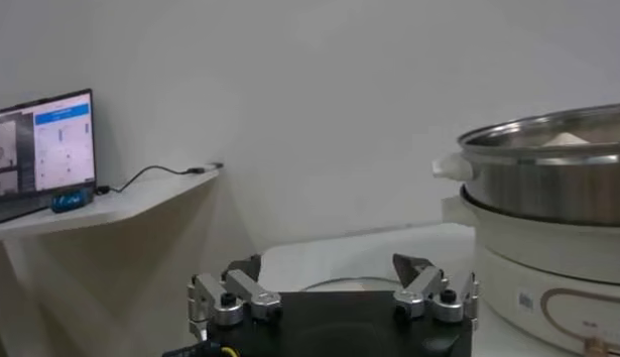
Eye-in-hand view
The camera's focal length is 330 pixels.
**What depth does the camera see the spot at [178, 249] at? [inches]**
34.1 in from the camera.

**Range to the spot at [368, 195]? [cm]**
Depth: 76.2 cm.

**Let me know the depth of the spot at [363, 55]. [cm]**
Its depth is about 70.1 cm.

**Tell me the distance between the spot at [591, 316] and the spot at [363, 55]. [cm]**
Close to 57.5 cm.

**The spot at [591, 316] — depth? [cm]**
Somewhere near 29.9 cm.

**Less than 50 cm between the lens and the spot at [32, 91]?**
No.

